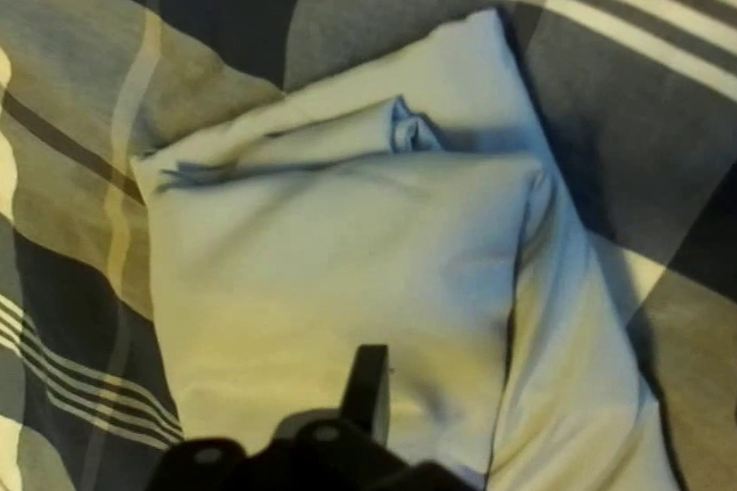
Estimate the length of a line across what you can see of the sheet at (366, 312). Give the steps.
Real span ≈ 17.6 cm
Endpoints: (164, 362), (621, 251)
Span in the image = √((621 − 164)² + (362 − 251)²) = 470 px
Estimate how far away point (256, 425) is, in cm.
24.9
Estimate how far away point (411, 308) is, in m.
0.21
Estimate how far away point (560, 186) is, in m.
0.20
